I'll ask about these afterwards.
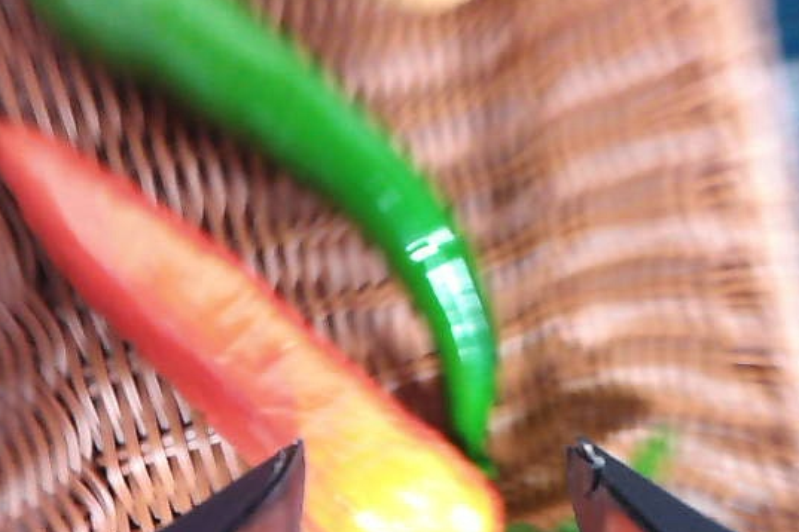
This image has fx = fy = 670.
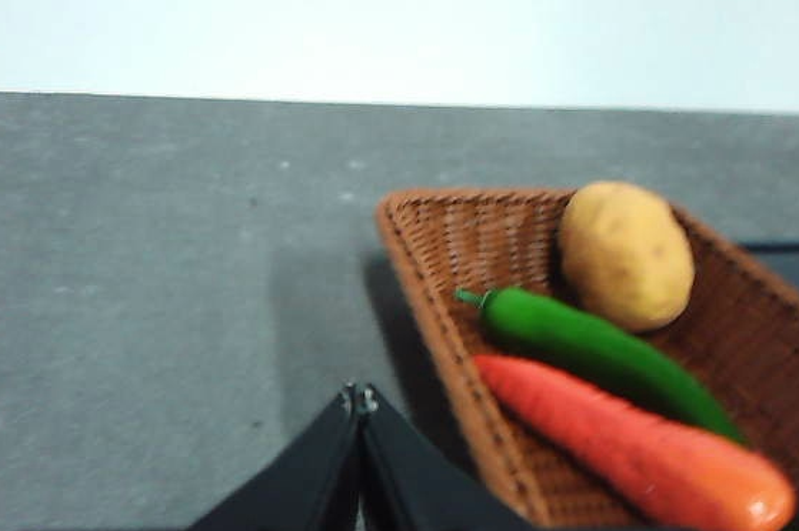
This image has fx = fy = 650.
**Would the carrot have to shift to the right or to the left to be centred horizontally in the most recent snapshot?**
left

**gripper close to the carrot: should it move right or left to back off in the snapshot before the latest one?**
right

